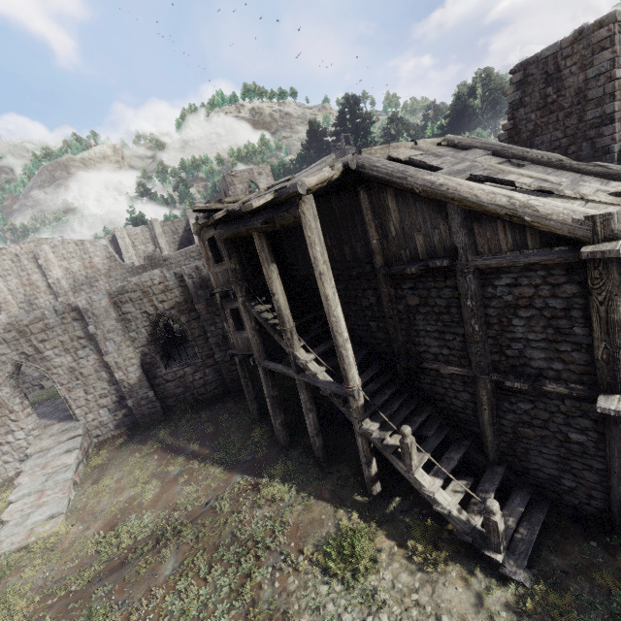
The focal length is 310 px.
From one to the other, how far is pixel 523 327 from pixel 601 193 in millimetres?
3436

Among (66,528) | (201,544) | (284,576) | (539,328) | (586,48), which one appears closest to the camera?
(539,328)

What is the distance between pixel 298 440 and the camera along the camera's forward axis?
516 inches

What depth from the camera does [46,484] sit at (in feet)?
44.8

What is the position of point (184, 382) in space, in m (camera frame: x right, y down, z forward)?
(-7.06, 4.06, 17.45)

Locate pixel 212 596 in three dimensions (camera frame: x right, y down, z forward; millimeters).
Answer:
(-2544, 7456, 8102)

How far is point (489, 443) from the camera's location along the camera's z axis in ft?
27.2

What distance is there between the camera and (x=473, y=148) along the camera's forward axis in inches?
395

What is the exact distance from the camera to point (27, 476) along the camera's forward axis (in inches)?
552

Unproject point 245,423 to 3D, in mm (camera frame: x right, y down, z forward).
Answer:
(-3179, 5569, 15297)

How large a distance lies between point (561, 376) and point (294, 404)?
11.3m

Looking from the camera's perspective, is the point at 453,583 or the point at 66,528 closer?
the point at 453,583

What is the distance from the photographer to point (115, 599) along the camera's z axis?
8.79m

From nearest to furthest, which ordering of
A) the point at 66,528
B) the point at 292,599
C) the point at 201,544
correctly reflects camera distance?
the point at 292,599, the point at 201,544, the point at 66,528

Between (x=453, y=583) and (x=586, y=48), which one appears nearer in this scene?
(x=453, y=583)

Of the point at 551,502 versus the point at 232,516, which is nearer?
the point at 551,502

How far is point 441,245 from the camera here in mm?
7562

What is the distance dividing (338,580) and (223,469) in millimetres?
6904

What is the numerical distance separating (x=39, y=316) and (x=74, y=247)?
2093 centimetres

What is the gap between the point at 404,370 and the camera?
9703 millimetres

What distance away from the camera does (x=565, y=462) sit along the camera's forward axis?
7.25 metres

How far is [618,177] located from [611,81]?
951 centimetres

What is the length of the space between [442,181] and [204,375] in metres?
15.5
